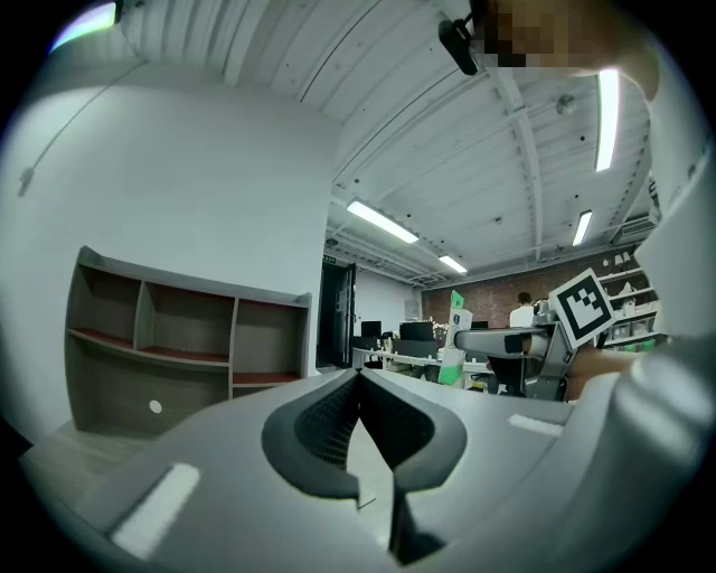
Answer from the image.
Find the difference in distance from the camera, the spot at 502,291 versus the spot at 307,268. -> 2.79 m
Looking at this photo, what's the depth of the spot at 313,336? -> 0.72 m
From where this photo was taken, how far away is the spot at 507,259? -> 3.46 m
hey which is further back, the spot at 415,235 or the spot at 326,351 -> the spot at 326,351
What's the camera depth reading for the spot at 226,373? -> 0.47 m
